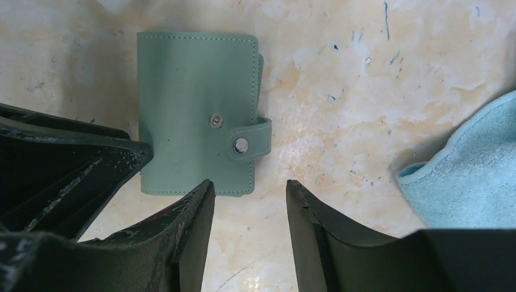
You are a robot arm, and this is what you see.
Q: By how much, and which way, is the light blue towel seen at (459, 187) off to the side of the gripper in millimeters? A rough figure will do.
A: right 150mm
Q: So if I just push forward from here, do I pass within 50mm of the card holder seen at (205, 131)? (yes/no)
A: yes
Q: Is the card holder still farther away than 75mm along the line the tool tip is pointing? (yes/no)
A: no
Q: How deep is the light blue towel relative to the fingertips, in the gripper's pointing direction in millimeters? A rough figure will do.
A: 19mm
